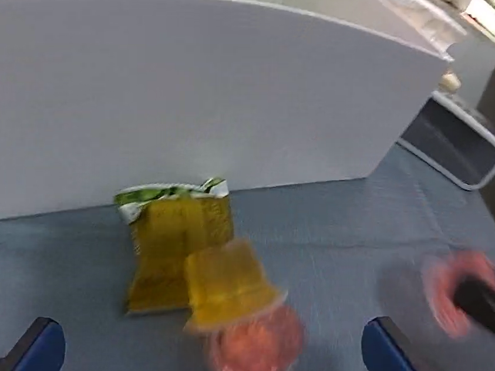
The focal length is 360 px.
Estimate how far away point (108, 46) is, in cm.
11.4
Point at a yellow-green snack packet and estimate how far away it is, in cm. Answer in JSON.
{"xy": [173, 250], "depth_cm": 16.3}
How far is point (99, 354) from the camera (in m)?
0.146
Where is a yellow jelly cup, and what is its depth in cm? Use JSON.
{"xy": [228, 288], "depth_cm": 14.6}
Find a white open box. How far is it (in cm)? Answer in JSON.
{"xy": [152, 102], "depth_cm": 14.3}
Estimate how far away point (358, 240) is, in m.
0.230
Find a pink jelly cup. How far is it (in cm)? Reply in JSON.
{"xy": [257, 355], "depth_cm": 14.6}
